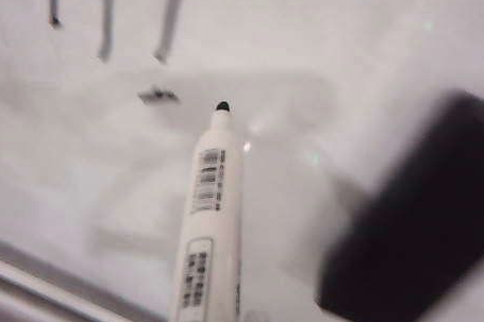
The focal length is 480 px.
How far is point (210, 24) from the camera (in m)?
0.21
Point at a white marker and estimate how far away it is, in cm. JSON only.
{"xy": [205, 304], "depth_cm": 9.8}
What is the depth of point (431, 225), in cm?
20.3
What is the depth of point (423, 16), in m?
0.18
